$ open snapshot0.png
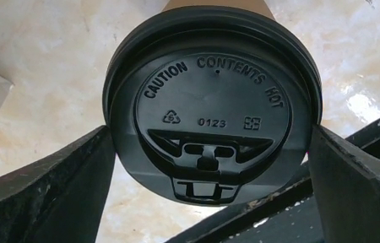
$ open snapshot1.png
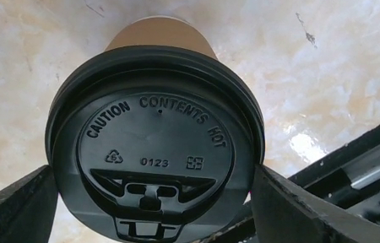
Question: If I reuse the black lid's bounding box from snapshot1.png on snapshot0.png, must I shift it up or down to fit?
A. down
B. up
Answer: B

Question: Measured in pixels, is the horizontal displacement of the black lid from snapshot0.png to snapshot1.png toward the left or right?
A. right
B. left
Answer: B

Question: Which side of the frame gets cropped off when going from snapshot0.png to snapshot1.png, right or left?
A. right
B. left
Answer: B

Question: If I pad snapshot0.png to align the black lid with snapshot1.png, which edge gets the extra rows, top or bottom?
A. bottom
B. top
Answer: B

